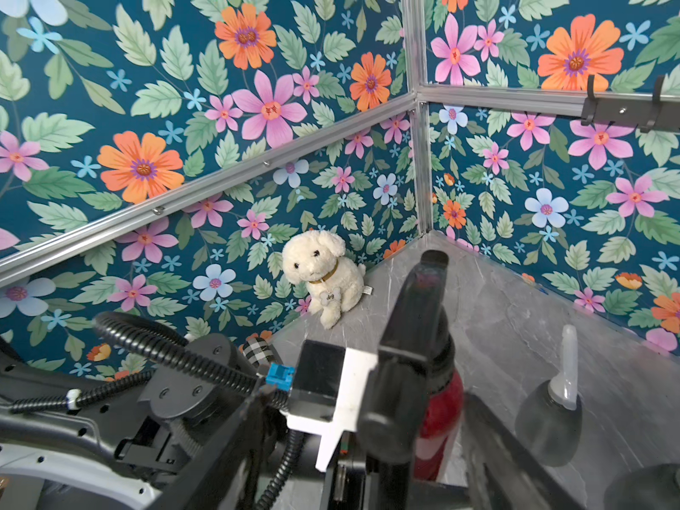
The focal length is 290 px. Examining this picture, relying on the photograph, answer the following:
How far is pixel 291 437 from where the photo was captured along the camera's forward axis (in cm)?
20.4

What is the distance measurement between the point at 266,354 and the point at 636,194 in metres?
0.764

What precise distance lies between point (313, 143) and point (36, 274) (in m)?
0.528

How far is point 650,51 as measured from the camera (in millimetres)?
364

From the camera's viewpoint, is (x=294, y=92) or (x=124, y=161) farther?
(x=294, y=92)

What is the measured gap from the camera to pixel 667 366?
0.487 meters

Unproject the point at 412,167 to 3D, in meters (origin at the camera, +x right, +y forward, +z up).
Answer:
(0.219, 0.841, 0.245)

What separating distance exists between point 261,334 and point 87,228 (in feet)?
1.428

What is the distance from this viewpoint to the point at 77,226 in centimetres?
49.4

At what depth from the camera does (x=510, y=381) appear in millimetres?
533

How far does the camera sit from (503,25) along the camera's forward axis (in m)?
0.500

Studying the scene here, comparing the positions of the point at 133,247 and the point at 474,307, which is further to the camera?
the point at 474,307

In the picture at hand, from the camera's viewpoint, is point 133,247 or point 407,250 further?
point 407,250

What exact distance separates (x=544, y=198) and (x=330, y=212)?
0.487m

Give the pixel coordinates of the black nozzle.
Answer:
[413, 336]

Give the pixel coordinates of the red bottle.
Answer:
(439, 420)

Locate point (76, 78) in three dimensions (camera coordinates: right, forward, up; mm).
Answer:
(-377, 426, 236)

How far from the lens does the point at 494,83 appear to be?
0.561 meters

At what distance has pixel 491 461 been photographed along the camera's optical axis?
7.8 centimetres
